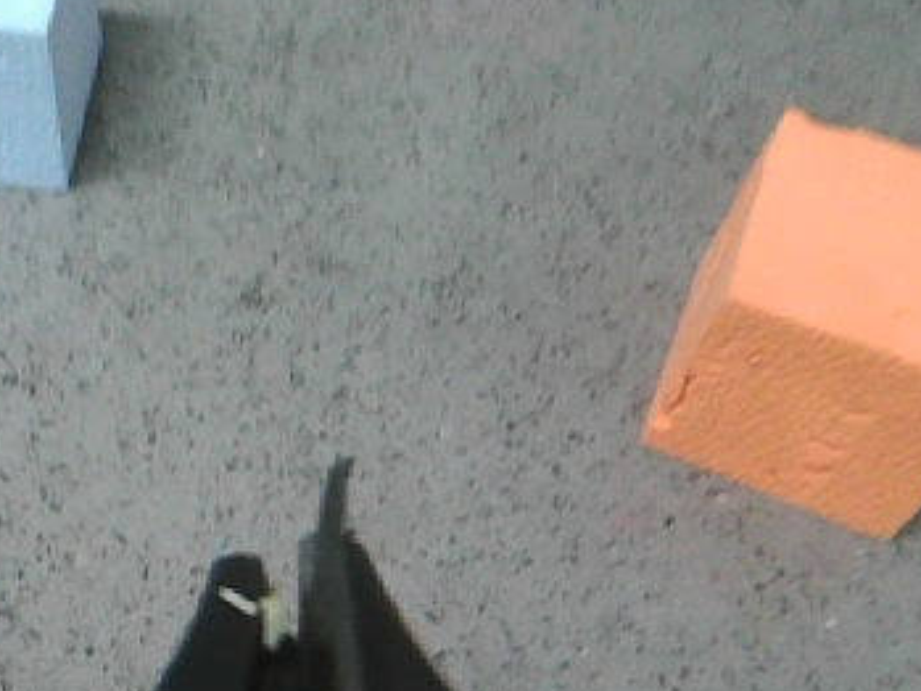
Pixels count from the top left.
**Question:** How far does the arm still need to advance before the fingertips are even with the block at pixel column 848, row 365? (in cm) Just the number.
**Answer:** 13.1

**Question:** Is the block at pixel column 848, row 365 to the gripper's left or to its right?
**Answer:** right

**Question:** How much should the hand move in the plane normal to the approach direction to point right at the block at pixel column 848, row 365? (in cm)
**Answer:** right: 11.0, down: 2.9

